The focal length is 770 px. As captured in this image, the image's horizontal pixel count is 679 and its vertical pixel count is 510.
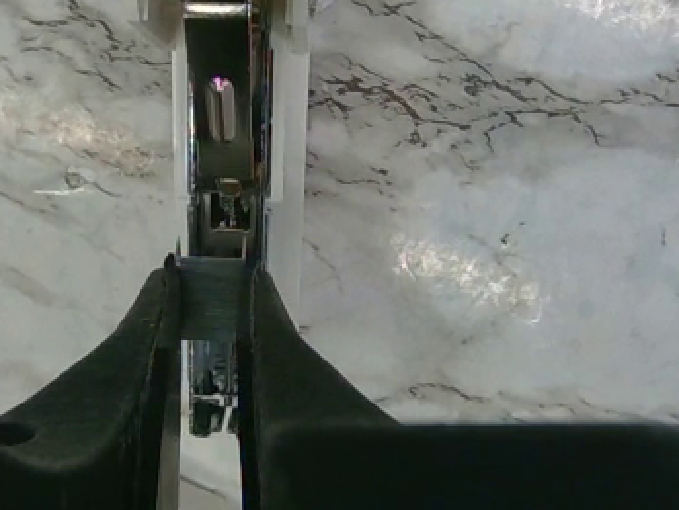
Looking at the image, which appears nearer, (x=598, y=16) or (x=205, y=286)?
(x=205, y=286)

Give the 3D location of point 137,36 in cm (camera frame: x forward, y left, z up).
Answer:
(16.5, 4.5, 4.9)

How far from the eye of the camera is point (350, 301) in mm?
191

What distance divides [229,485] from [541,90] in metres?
0.129

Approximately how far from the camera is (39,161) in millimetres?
175

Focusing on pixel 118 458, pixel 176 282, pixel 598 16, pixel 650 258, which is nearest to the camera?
pixel 118 458

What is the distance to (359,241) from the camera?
7.30 inches

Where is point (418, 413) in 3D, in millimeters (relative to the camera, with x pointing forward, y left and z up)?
(204, -20, -40)

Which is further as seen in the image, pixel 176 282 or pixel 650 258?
pixel 650 258

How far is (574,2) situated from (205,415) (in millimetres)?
117

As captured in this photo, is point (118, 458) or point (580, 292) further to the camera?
point (580, 292)

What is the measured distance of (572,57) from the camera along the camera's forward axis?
0.560 feet

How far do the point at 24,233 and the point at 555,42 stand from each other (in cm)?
13.2

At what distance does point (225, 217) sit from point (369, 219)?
0.045 meters

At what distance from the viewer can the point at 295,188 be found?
177 millimetres

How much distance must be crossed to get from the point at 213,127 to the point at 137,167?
4.8 cm

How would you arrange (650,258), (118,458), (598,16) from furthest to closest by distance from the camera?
1. (650,258)
2. (598,16)
3. (118,458)

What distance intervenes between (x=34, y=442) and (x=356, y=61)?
121mm

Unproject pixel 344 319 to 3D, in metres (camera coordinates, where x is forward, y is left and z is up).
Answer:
(0.193, -0.001, -0.016)

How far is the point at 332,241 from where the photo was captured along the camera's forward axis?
0.185 m

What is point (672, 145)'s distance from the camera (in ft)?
0.587

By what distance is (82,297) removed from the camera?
18.9 centimetres

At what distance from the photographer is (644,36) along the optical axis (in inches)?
6.67
